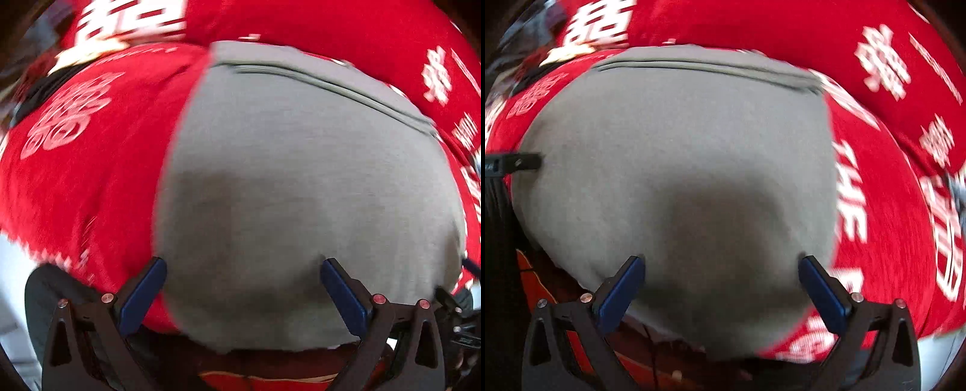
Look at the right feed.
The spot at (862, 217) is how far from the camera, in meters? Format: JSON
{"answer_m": 0.124}
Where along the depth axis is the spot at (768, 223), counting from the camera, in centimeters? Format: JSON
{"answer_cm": 11.3}
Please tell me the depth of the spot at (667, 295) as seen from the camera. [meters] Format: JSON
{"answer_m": 0.095}
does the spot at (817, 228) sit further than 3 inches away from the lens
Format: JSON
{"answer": true}
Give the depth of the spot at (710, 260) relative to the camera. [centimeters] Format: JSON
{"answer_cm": 10.3}
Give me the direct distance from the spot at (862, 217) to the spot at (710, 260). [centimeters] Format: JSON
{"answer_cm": 13.0}
